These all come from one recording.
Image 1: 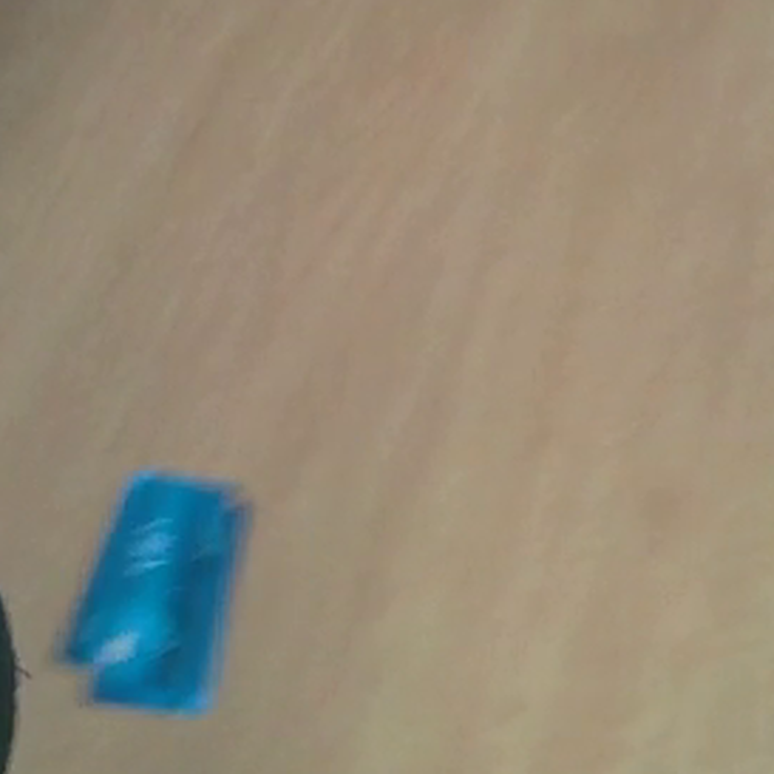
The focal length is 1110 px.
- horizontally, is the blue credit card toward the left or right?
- Left
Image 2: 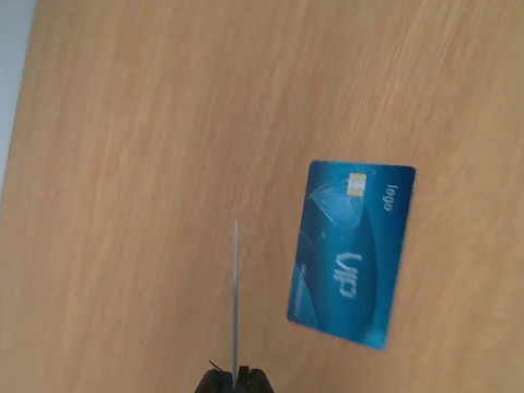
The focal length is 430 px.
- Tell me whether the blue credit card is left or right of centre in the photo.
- Right
